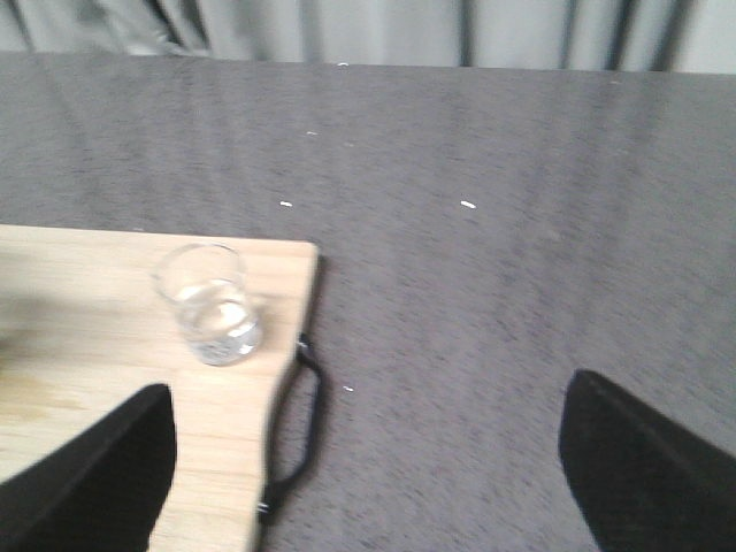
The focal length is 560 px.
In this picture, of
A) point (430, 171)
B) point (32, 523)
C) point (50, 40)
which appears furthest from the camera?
point (50, 40)

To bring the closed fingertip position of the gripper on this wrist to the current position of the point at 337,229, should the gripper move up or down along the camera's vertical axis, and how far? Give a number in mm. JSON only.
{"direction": "up", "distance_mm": 60}

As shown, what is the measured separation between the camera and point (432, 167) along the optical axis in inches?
20.14

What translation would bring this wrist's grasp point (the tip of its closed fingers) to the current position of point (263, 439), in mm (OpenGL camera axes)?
(-60, -63, -189)

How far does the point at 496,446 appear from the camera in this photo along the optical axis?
1.046ft

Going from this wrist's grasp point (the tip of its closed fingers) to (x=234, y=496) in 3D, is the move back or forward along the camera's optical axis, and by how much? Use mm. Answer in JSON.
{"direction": "forward", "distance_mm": 167}

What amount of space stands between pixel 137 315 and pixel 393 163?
260 millimetres

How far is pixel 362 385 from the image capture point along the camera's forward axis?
1.145ft

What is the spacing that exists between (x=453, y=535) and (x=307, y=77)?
50.7cm

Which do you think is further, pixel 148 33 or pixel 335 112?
pixel 148 33

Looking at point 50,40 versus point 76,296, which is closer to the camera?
point 76,296

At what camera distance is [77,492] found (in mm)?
78

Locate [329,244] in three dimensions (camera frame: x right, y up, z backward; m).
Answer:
(-0.034, 0.015, -0.441)

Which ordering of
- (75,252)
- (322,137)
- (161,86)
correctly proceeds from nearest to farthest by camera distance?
(75,252) → (322,137) → (161,86)

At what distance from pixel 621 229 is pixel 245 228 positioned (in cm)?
30.0

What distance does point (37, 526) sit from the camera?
0.068 m

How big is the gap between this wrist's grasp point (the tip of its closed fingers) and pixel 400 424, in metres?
0.222

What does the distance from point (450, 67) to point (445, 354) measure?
40.1cm

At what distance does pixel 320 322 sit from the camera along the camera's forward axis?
38.5cm

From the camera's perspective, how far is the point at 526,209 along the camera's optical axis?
0.466 metres

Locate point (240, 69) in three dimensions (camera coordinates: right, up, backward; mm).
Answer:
(-151, 224, -652)

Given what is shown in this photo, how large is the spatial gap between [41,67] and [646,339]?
2.293ft

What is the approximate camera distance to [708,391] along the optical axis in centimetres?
34.2

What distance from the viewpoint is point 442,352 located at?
365 mm

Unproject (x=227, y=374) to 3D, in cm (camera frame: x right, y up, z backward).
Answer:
(-8.6, -6.6, -33.6)

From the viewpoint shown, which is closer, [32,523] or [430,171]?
[32,523]

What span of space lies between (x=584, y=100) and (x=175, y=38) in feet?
1.539
